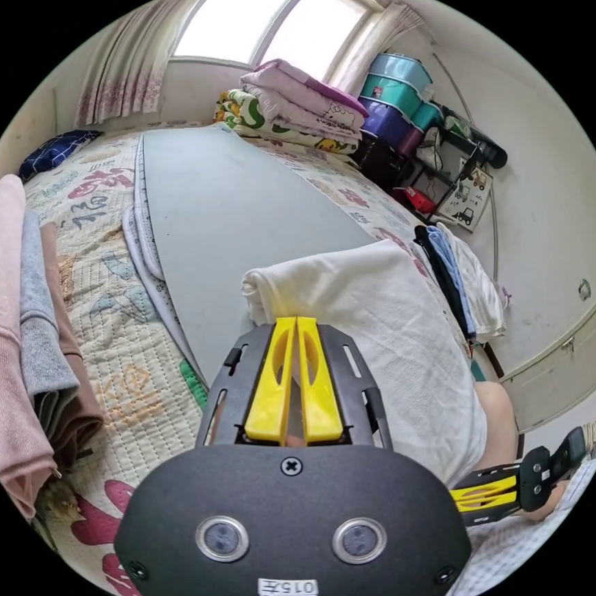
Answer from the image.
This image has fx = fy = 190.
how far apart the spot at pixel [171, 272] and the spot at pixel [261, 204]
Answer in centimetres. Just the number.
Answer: 25.8
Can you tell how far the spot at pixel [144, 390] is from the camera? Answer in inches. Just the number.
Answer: 5.7
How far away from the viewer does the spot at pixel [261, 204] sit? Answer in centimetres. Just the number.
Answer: 39.3
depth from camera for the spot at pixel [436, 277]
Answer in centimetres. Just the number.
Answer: 57.0
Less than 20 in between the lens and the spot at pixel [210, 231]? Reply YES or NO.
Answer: YES
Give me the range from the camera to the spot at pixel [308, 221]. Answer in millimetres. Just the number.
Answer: 416
